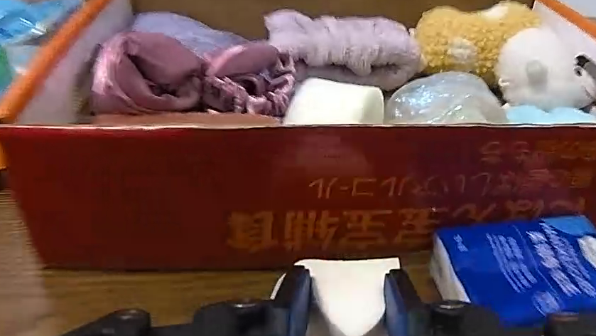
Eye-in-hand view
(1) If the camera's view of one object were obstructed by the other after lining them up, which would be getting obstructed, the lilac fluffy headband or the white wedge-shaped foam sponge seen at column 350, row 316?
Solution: The lilac fluffy headband
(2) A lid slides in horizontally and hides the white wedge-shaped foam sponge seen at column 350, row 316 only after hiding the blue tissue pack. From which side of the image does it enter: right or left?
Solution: Right
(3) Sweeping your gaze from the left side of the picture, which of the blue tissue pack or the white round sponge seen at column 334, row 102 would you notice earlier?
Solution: The white round sponge
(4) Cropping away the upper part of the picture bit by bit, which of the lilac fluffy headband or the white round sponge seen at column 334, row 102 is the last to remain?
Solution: The white round sponge
